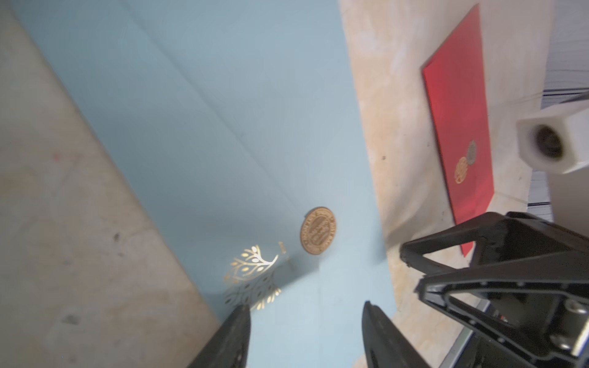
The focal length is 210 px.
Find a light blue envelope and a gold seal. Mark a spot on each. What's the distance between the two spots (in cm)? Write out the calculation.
Light blue envelope: pixel (211, 91), depth ≈ 7.4 cm
Gold seal: pixel (317, 229), depth ≈ 11.3 cm
Offset across the image ≈ 6.7 cm
Depth offset = 11.3 - 7.4 = 3.9 cm
Total distance = √(offset across the image² + depth offset²) = √(6.7² + 3.9²) = 7.8 cm
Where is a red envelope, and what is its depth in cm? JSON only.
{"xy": [455, 70], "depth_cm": 17.4}
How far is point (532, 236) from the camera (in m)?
0.130
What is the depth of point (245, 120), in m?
0.082
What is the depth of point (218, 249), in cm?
8.4
